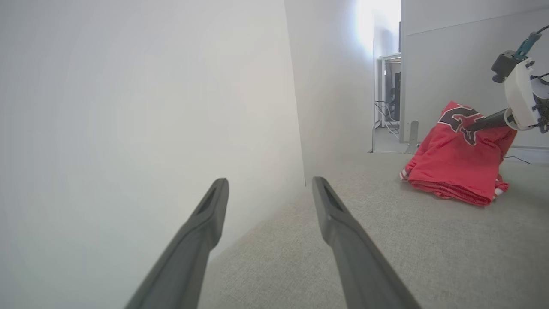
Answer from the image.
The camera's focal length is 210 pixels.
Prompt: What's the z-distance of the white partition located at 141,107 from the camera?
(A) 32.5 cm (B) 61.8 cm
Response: A

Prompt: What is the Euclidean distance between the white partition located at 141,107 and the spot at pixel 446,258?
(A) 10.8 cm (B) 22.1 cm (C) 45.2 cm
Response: C

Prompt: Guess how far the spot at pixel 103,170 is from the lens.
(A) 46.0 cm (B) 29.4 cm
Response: B

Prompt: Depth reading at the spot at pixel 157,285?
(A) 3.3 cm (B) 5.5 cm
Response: B

